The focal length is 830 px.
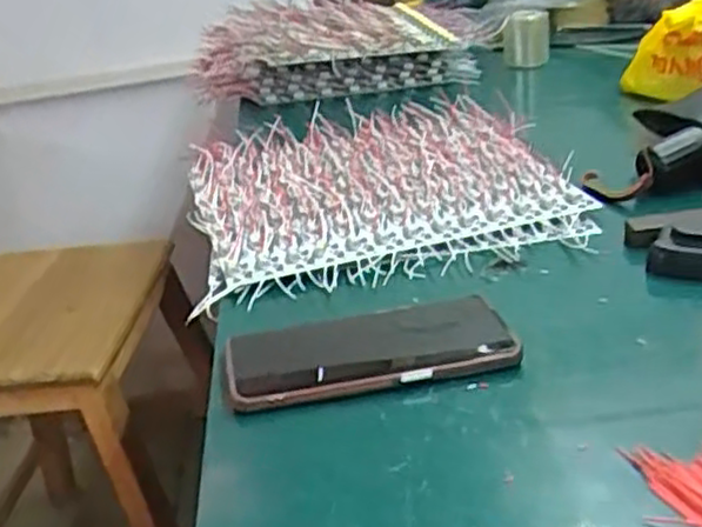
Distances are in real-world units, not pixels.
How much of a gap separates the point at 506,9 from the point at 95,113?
65.0cm

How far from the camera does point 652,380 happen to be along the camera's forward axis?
446mm

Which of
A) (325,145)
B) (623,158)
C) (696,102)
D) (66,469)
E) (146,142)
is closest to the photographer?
(696,102)

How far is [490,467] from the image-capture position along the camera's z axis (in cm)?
38.9

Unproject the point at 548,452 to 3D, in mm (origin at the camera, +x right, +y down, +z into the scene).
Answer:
(95, 90, 396)

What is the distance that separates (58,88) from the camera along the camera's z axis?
1329 mm

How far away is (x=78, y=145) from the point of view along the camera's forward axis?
1375mm

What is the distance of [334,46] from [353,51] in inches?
1.02

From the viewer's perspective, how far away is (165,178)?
129.8 centimetres

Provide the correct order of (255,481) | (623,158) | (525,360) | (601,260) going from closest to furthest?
(255,481) < (525,360) < (601,260) < (623,158)

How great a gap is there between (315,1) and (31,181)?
642 millimetres

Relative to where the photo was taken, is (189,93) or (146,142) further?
(146,142)

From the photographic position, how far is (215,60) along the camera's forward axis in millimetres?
1054

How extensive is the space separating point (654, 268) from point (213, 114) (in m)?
0.690

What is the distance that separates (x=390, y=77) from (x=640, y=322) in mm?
570

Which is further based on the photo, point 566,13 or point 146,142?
point 146,142

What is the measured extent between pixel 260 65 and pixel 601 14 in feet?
1.491

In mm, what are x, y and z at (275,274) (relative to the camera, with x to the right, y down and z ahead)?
(-52, 8, 581)

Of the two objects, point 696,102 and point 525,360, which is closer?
point 525,360

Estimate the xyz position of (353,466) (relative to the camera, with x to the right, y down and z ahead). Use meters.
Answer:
(0.001, 0.097, 0.399)

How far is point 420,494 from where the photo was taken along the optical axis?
1.243ft

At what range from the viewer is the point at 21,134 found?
1.413 meters

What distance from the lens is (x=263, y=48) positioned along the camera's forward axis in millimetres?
981
